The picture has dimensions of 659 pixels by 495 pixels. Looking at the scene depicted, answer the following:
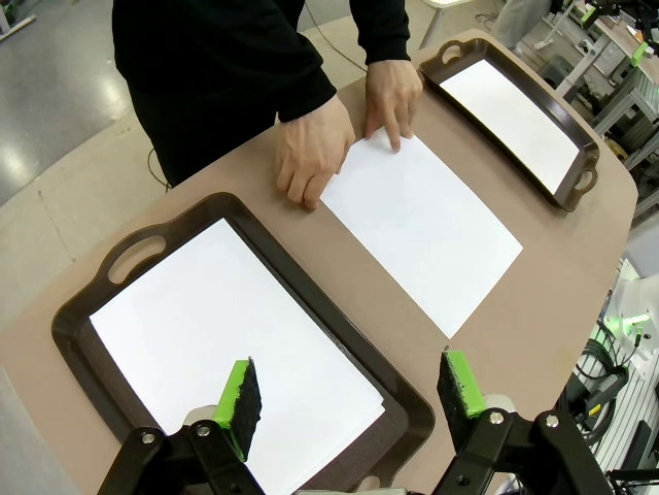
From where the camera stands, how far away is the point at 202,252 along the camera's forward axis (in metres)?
0.433

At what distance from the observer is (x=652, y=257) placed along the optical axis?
1391mm

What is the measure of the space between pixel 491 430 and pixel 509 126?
2.309ft

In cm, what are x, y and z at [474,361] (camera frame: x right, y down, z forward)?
(18.6, 12.9, 46.3)

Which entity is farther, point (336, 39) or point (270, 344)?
point (336, 39)

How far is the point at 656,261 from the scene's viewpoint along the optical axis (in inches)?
54.21

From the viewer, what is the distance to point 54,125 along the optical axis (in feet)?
4.441

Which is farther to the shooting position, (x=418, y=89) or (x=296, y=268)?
(x=418, y=89)

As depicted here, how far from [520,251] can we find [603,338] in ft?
1.391

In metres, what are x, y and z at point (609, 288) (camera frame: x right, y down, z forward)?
(0.522, 0.044, 0.574)

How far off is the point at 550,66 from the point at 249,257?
223.8 centimetres

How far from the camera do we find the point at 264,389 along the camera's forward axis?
1.295 feet

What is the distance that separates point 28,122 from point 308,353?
197.1 cm

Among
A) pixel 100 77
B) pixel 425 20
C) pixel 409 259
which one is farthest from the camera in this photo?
pixel 425 20

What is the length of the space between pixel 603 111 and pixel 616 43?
655 millimetres

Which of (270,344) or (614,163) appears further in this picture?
(614,163)

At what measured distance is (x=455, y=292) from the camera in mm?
492

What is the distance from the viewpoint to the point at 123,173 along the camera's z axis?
1.361 metres

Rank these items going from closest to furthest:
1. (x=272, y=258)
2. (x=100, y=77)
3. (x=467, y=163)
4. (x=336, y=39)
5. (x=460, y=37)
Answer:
(x=272, y=258), (x=467, y=163), (x=460, y=37), (x=100, y=77), (x=336, y=39)

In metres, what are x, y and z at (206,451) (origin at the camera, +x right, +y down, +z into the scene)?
(-0.034, 0.049, 0.086)

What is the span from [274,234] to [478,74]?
1.880 feet

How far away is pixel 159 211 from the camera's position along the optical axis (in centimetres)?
43.6

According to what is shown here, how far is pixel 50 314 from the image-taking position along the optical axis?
0.361m
